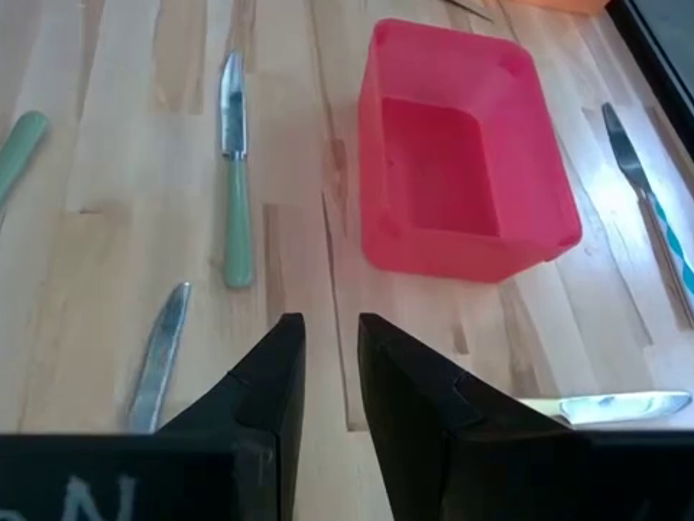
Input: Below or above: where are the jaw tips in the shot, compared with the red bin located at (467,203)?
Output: The jaw tips appear below the red bin located at (467,203) in the shot.
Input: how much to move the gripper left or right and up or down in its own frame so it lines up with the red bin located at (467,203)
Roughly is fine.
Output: You'd move 121 mm to the right and 33 mm down.
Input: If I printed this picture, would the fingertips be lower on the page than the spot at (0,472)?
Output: No.
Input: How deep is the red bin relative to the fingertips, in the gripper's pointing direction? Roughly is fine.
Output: 259 mm.
